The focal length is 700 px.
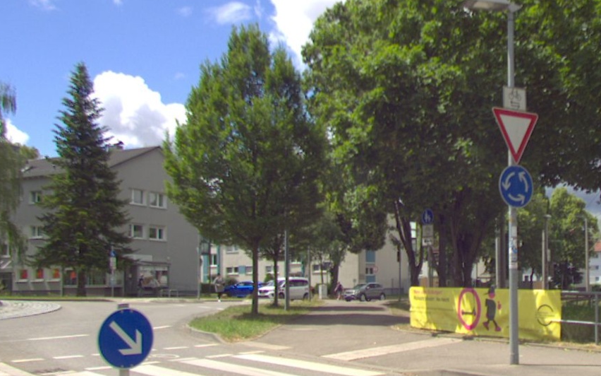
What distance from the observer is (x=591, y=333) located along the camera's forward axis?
1182 cm

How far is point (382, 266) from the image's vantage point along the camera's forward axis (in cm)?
7746

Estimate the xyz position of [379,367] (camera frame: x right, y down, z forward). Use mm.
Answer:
(1199, 2639, 10456)

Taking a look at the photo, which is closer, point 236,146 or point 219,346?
point 219,346

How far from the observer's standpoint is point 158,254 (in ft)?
204

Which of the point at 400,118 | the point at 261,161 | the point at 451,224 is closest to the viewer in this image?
the point at 400,118

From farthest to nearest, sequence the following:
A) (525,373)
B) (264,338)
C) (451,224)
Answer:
(451,224)
(264,338)
(525,373)

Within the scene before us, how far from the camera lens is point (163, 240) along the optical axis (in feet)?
208

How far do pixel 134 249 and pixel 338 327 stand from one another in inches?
1743

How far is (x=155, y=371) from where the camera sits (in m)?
11.2

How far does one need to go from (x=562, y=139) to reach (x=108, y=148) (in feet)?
141

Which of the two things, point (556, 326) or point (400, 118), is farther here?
point (400, 118)

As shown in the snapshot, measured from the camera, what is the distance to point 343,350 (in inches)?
502

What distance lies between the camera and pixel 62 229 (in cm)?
4973

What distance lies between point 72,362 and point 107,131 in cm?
4301

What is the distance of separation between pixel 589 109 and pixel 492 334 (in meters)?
4.50

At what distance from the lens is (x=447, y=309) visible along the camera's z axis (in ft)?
46.4

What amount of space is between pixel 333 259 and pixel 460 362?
5408cm

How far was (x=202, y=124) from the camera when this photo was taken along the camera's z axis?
20.6 meters

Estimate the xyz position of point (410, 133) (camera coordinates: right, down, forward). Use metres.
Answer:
(2.23, -1.06, 14.08)

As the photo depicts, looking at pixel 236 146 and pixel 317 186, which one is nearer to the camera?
pixel 236 146

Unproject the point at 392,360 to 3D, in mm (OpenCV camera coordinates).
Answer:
(1486, 2702, 11094)

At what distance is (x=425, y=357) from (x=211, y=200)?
445 inches
